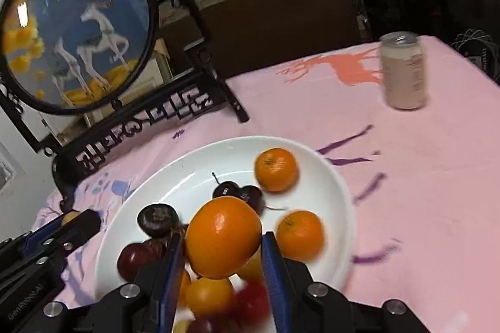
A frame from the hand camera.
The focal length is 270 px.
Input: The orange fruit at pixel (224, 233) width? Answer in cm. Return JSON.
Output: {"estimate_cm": 4.0}
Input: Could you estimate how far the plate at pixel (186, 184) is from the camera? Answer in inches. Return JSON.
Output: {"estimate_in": 12.9}
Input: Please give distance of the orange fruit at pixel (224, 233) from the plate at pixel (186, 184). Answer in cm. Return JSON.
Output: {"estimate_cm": 21.7}
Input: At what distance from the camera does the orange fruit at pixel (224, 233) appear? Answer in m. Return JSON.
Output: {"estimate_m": 0.116}
